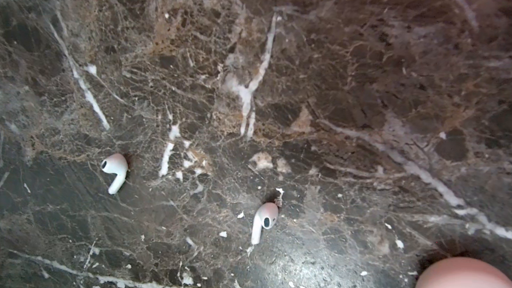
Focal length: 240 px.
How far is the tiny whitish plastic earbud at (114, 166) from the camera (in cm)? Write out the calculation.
Actual size: about 2.5 cm
Opposite edges: (111, 155), (120, 186)
Size in pixels = sqrt((120 - 111)^2 + (186 - 155)^2) = 32 px
Depth = focal length * actual size / size in pixels = 240 * 2.5 / 32 = 18.8 cm
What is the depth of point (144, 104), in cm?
17.3
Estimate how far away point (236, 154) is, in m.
0.163
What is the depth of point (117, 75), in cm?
17.4
